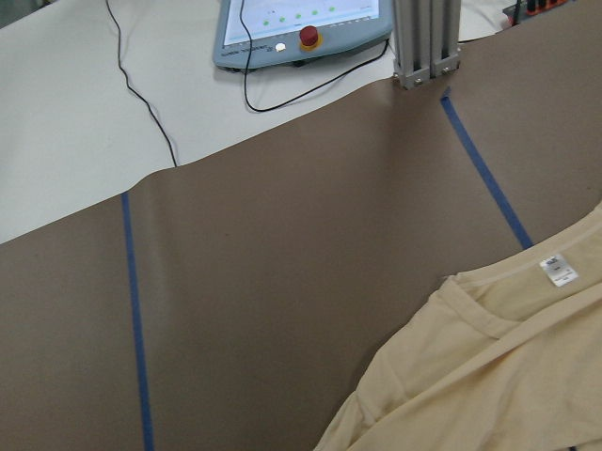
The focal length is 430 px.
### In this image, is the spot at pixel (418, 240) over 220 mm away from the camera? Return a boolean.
true

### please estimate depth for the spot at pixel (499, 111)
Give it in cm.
It's 46.1 cm away.

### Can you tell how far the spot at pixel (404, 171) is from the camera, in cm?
Around 46.3 cm.

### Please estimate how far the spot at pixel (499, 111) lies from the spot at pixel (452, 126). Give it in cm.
Looks like 5.0 cm.

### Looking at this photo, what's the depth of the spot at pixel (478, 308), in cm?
Around 38.4 cm.

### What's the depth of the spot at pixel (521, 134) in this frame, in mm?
Roughly 444 mm.

